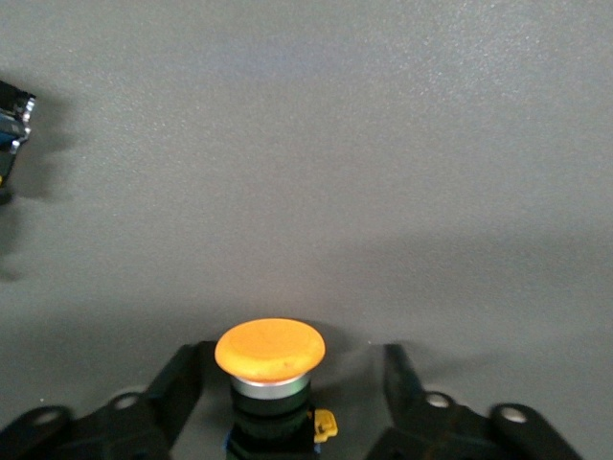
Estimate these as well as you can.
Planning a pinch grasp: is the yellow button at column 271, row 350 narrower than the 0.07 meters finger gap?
yep
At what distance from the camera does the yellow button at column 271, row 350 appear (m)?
approx. 0.133 meters
